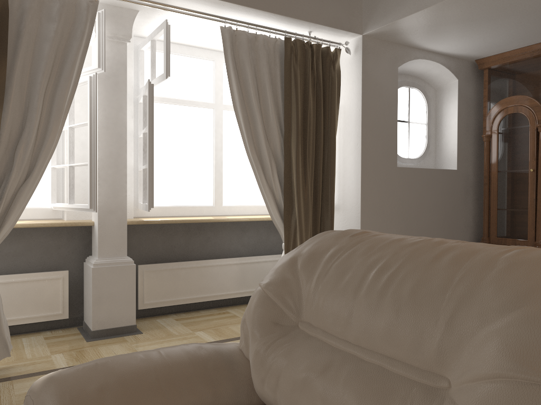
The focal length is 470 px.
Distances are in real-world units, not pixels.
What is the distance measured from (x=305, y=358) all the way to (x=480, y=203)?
4.10 meters

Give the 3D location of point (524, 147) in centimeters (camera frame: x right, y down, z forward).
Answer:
(224, -49, 413)

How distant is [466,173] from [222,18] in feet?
9.02

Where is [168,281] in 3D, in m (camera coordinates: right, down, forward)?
(-0.83, 0.64, 3.80)

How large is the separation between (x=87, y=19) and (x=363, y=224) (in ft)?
8.14

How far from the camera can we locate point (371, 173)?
388cm

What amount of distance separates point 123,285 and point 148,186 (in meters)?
0.73

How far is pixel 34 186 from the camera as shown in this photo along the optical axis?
2.74 meters

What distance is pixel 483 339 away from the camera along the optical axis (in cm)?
79

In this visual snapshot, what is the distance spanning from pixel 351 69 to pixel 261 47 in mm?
849

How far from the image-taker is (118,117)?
3.32 meters

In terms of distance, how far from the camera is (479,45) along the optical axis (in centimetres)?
405

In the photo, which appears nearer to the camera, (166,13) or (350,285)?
(350,285)

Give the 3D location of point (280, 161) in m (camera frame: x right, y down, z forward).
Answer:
(0.08, -0.32, 3.62)

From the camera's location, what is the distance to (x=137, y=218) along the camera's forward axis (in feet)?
12.4

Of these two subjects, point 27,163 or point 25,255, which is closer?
point 27,163

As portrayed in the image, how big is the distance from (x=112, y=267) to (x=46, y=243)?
1.90 ft

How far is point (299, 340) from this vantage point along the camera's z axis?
45.7 inches

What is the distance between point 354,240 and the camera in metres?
1.27

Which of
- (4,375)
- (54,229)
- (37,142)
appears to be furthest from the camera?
(54,229)

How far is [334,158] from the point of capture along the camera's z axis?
375cm

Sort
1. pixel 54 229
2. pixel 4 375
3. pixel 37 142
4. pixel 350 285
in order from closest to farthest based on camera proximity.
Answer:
pixel 350 285, pixel 4 375, pixel 37 142, pixel 54 229

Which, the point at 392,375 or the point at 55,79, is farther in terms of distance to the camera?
the point at 55,79
